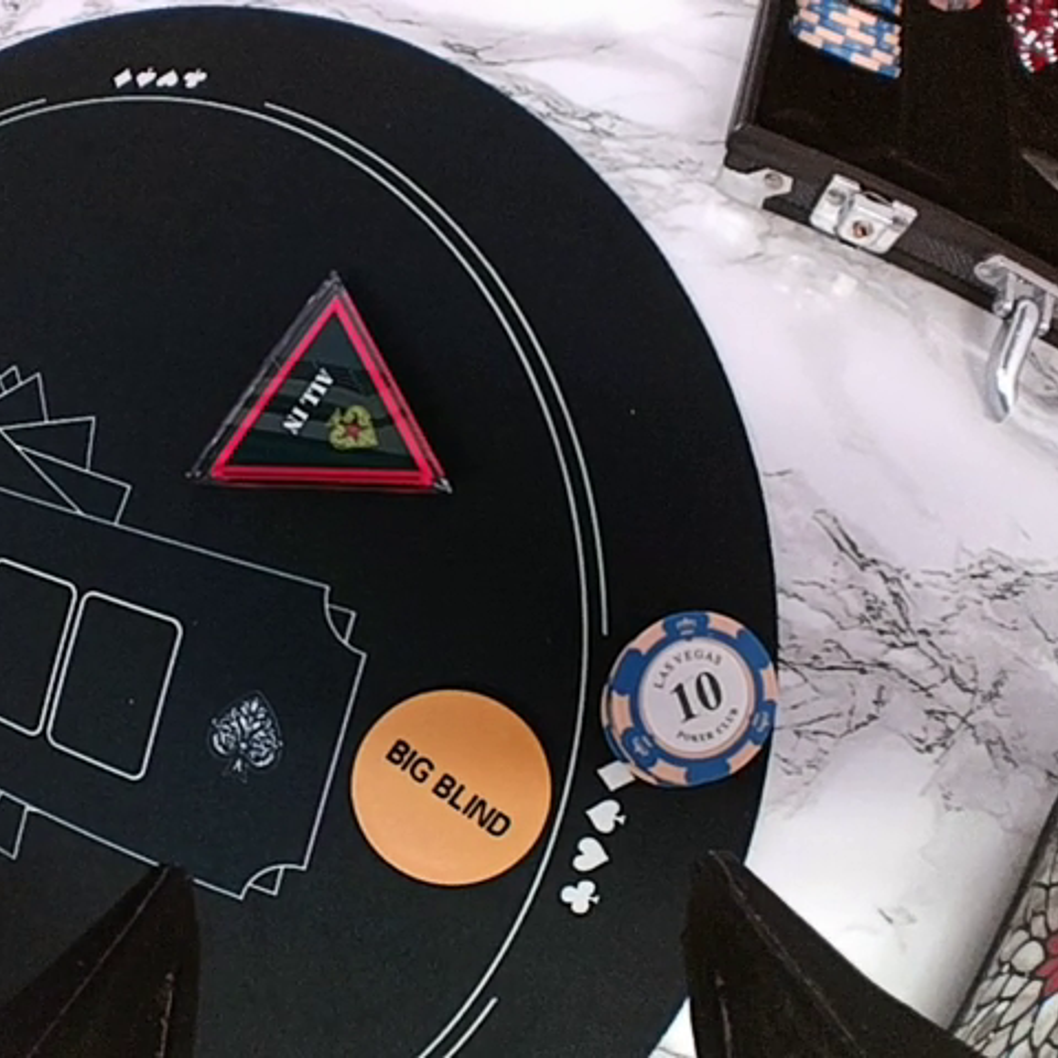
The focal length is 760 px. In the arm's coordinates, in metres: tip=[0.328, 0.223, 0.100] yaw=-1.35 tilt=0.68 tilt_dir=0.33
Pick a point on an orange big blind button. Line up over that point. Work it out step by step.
Orange big blind button: pixel (450, 776)
Spot straight below the gripper: (471, 812)
Error right in the picture: about -0.005 m
Error up in the picture: about 0.009 m
Picture right, in the arm's axes = (cos(yaw), sin(yaw)) = (cos(-1.35), sin(-1.35)) = (0.219, -0.976)
Picture up, in the arm's axes = (-sin(yaw), cos(yaw)) = (0.976, 0.219)
Move = error right * picture right + error up * picture up = -0.005 * (0.219, -0.976) + 0.009 * (0.976, 0.219) = (0.008, 0.007) m
Goal = tip + move = (0.328, 0.223) + (0.008, 0.007) = (0.336, 0.230) m
Length of the move = sqrt(0.008^2 + 0.007^2) = 0.011 m
Lined up to begin with (within 0.02 m)? 0.011 < 0.02, so yes
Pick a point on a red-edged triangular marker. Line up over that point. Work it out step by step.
Red-edged triangular marker: pixel (325, 419)
Spot straight below the gripper: (471, 812)
Error right in the picture: about -0.037 m
Error up in the picture: about 0.101 m
Picture right, in the arm's axes = (cos(yaw), sin(yaw)) = (cos(-1.35), sin(-1.35)) = (0.219, -0.976)
Picture up, in the arm's axes = (-sin(yaw), cos(yaw)) = (0.976, 0.219)
Move = error right * picture right + error up * picture up = -0.037 * (0.219, -0.976) + 0.101 * (0.976, 0.219) = (0.090, 0.058) m
Goal = tip + move = (0.328, 0.223) + (0.090, 0.058) = (0.418, 0.281) m
Length of the move = sqrt(0.090^2 + 0.058^2) = 0.107 m
Lined up to begin with (within 0.02 m)? 0.107 >= 0.02, so no
